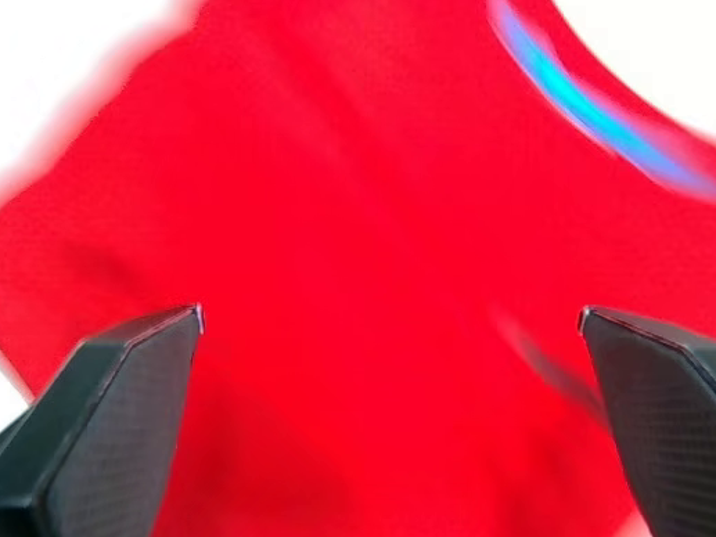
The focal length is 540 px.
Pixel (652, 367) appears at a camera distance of 8 cm.
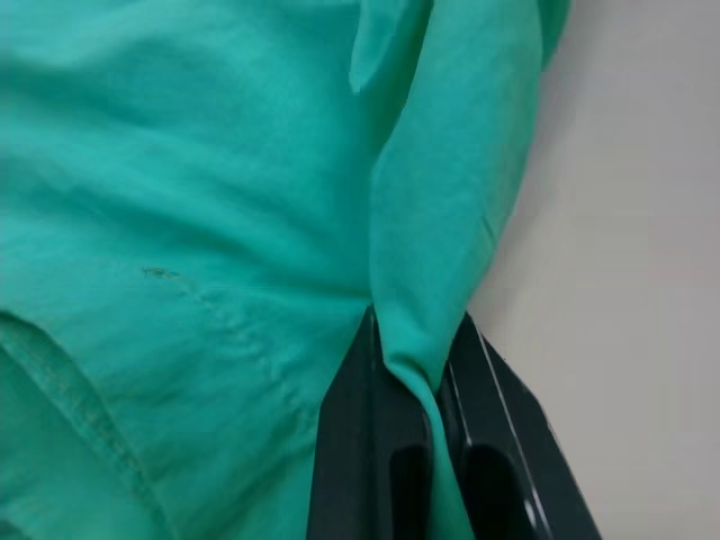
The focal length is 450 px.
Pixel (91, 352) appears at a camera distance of 7 cm.
